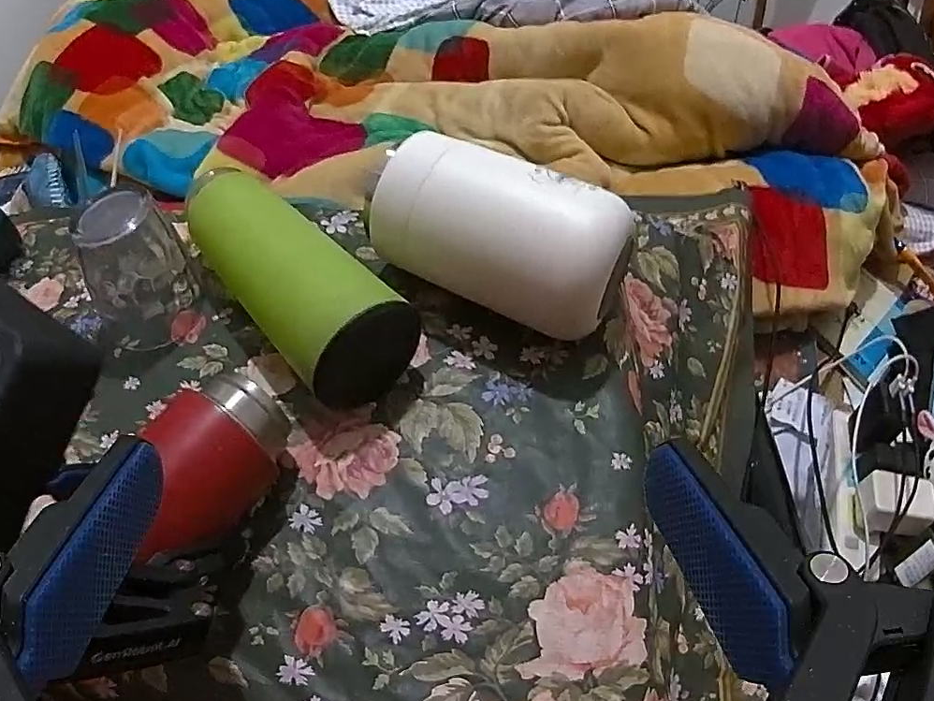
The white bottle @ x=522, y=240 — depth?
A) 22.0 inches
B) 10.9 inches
B)
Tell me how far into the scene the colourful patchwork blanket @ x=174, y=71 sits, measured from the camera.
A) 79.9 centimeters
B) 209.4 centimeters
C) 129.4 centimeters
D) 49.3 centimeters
A)
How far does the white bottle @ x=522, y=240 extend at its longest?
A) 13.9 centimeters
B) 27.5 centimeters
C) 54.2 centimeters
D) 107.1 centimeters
A)
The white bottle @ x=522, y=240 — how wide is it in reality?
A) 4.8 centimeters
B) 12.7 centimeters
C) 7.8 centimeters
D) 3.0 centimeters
C)
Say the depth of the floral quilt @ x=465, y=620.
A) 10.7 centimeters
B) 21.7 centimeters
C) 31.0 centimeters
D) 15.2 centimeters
B)
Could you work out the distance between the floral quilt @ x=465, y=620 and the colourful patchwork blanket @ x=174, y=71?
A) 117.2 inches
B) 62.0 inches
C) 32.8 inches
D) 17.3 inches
C)
